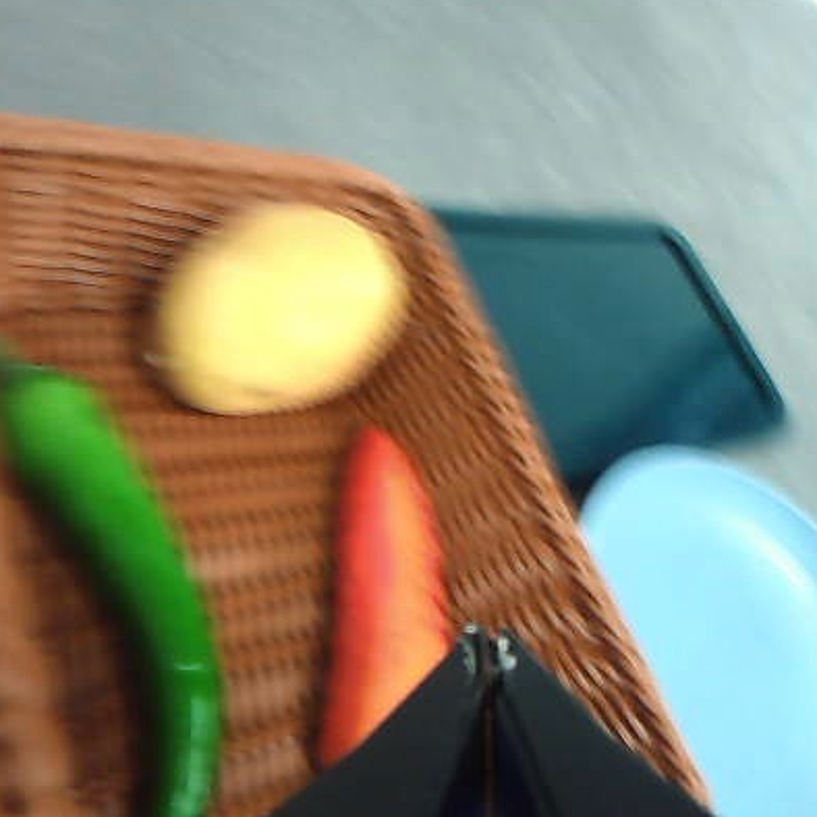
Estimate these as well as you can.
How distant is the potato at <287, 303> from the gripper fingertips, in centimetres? 19.7 cm
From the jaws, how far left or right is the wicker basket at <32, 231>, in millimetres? left: 148 mm
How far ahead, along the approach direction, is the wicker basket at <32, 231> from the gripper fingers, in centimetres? 20.1 cm
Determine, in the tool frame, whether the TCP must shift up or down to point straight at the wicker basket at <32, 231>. up
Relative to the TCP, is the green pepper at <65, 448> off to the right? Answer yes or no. no
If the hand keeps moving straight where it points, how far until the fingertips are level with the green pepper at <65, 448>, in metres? 0.135 m
